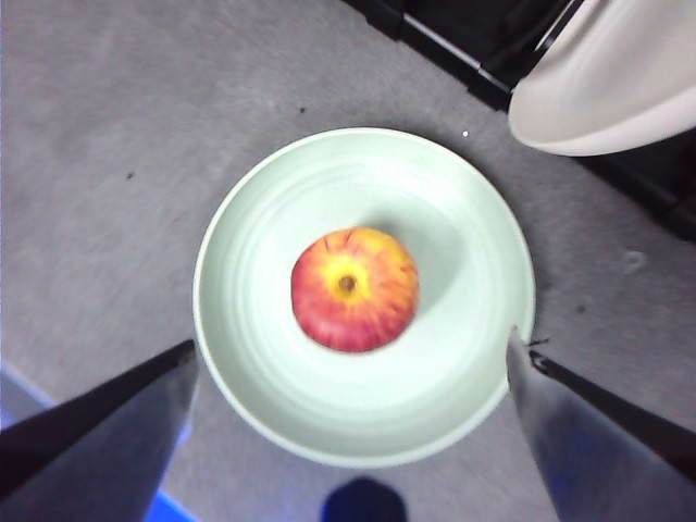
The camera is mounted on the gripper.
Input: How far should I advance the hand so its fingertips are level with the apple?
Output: 0.111 metres more.
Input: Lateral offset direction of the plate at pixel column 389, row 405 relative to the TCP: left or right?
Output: Confirmed: right.
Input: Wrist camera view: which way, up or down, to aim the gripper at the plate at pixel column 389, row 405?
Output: Should be down.
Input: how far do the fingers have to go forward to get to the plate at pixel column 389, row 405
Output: Still 0.135 metres.
